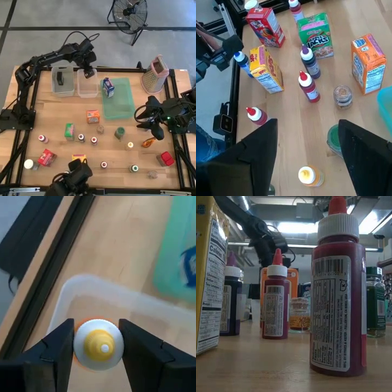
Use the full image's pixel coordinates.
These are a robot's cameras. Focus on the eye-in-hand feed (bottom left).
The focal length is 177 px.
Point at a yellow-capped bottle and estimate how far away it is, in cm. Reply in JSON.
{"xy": [98, 345], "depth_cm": 8.5}
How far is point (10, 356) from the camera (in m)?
0.189
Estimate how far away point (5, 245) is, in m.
0.584
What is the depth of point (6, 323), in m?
0.197
